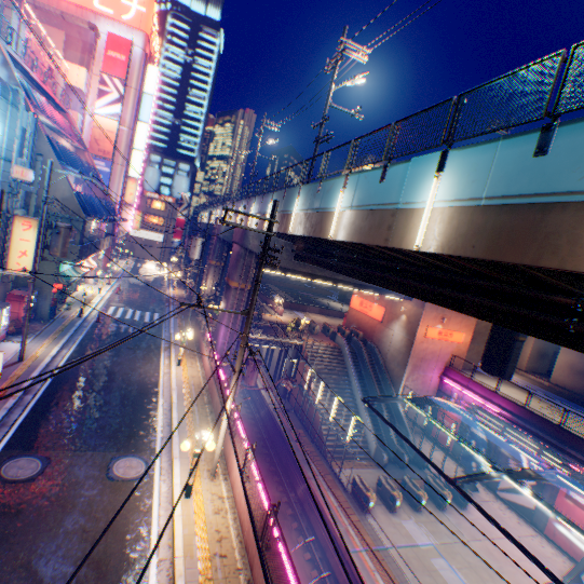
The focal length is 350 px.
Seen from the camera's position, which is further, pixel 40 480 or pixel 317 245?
pixel 317 245

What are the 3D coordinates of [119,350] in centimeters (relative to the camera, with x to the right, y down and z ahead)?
(-1102, 370, 2167)

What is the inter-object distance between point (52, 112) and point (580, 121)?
3305cm

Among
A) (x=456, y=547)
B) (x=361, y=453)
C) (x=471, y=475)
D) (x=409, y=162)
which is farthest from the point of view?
(x=361, y=453)

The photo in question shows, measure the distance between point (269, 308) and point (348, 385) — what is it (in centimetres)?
1733

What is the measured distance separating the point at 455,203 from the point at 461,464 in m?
29.7

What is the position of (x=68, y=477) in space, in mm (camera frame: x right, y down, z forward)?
(-7245, 6008, 10997)

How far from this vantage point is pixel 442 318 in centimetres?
3225

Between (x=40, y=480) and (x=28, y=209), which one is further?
(x=28, y=209)

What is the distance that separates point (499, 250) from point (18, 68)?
33.9 m

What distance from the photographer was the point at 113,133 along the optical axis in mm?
39542

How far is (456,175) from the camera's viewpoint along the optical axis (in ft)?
26.9

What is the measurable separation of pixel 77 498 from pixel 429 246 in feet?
40.9

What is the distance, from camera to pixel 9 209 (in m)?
17.9

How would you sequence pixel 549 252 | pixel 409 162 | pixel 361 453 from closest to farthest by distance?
1. pixel 549 252
2. pixel 409 162
3. pixel 361 453

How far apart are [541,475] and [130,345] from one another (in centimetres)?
2419

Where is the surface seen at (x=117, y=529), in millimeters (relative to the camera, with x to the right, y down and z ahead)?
(-4968, 6730, 9698)

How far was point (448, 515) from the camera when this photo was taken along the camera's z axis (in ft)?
76.7

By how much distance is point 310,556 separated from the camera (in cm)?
1879

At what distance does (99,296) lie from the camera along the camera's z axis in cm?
3201

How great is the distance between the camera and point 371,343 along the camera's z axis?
36775 mm

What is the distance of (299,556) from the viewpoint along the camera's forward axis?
18786mm

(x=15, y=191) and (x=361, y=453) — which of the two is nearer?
(x=15, y=191)
